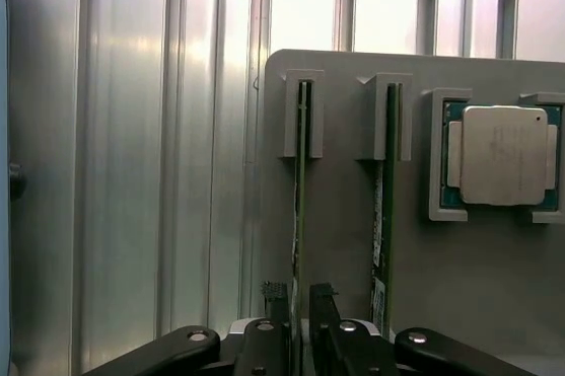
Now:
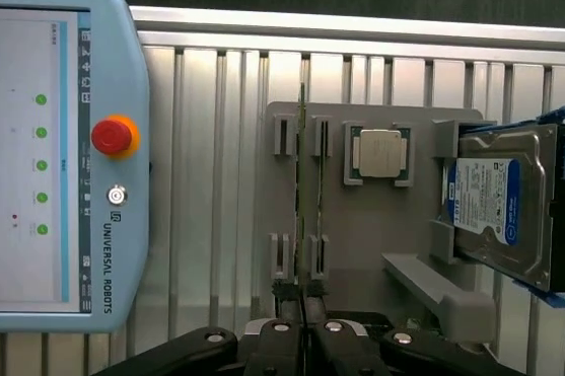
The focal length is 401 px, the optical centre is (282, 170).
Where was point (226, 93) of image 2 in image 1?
[187, 32]
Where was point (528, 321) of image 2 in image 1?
out of view
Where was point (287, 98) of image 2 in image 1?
[309, 44]
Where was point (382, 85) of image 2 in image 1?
[496, 21]
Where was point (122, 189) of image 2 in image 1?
out of view
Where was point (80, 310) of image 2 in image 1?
out of view
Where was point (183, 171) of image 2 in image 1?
[97, 190]
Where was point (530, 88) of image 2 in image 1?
out of view
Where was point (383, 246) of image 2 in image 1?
[501, 342]
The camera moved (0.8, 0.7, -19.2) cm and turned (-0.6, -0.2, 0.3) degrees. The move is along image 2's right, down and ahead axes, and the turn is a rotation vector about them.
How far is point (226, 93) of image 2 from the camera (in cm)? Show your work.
In image 1: (187, 32)
Lens distortion: small
Corrected for the turn = (187, 32) rotated by (0.6, 0.2, -0.3) degrees = (187, 28)
Shift in y = 28 - 93 = -65 px
Pixels from centre = 28 - 170 = -142 px
Depth = (focal length * move down - pixels from centre * move ahead) / shift = (401 * 0.7 - (-142) * (-19.2)) / (-65) = (280.7 - 2726.4) / (-65) = -2445.7 / (-65) = 37.6 cm
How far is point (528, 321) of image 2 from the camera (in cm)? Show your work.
In image 1: out of view, so can't triangulate
Depth by eye: about 39.9 cm
